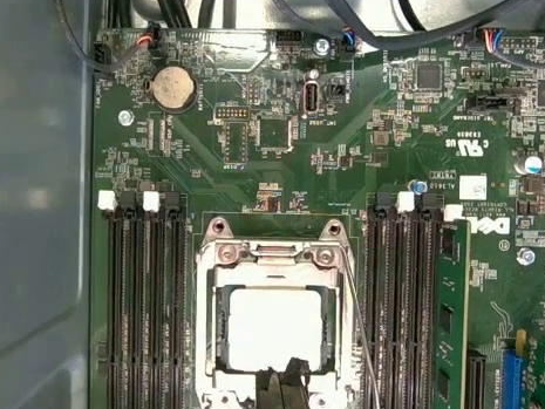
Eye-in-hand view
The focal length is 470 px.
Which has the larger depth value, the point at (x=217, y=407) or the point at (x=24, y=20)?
The point at (x=217, y=407)
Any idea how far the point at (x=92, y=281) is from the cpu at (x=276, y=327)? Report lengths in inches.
About 3.6 inches
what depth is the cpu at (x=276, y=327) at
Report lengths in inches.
About 8.6 inches
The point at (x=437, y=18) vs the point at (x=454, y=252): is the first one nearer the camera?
Nope
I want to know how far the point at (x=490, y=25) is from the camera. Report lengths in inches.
About 9.2 inches
